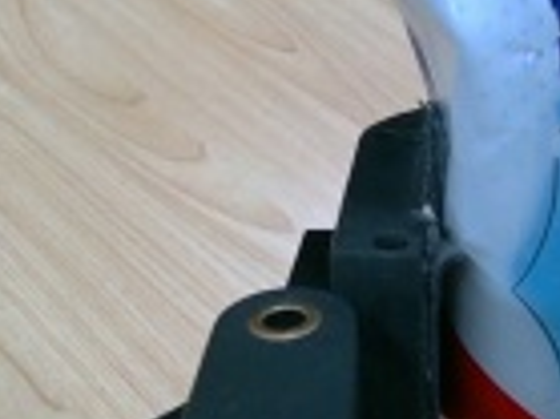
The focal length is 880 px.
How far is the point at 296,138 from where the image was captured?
34.6 cm

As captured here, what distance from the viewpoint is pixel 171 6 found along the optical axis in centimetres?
40.1

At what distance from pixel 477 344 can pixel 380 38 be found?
11.83 inches

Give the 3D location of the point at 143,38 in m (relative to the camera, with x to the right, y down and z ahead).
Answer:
(-0.056, -0.074, 0.391)

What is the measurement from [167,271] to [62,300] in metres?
0.04

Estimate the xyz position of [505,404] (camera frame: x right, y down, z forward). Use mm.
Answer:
(23, 20, 86)

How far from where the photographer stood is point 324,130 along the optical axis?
0.35 metres

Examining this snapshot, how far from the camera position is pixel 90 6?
1.339 ft

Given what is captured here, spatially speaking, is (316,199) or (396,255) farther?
(316,199)

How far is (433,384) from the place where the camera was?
8.2cm

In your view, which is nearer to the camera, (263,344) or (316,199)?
(263,344)

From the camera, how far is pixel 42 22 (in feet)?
1.33

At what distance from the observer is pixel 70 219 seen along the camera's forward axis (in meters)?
0.34

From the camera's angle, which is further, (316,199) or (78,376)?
(316,199)

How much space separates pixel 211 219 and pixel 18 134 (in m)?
0.09

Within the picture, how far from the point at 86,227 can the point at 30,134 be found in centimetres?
5.5

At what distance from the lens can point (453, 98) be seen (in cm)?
8.2

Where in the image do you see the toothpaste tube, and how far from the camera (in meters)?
(541, 54), 0.077 meters
